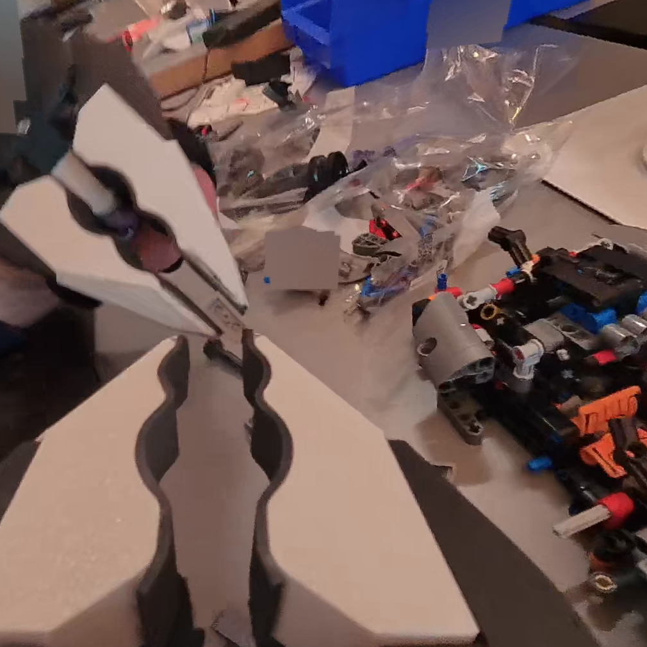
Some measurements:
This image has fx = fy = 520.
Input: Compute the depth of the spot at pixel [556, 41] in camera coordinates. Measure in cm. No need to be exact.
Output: 59 centimeters
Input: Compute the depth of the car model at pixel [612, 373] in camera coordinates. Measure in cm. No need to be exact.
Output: 23 centimeters
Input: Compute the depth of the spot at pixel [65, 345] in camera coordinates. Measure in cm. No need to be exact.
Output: 32 centimeters
